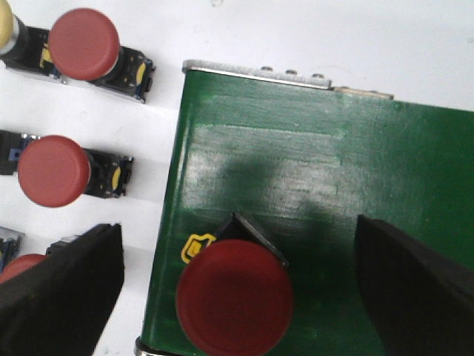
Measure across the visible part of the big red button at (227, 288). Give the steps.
True size ≈ 3.9 cm
Edges: (194, 257), (282, 338)
Size in pixels = √((282 - 194)² + (338 - 257)²) = 120 px
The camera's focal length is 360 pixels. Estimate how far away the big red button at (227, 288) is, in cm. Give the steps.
Distance = focal length · true size / size in pixels = 360 · 3.9 / 120 = 11.7 cm
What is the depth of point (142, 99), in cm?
25.7
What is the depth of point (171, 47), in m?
0.268
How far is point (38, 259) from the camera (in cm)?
19.2
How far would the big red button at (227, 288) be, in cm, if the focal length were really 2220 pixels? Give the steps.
Distance = focal length · true size / size in pixels = 2220 · 3.9 / 120 = 72.2 cm
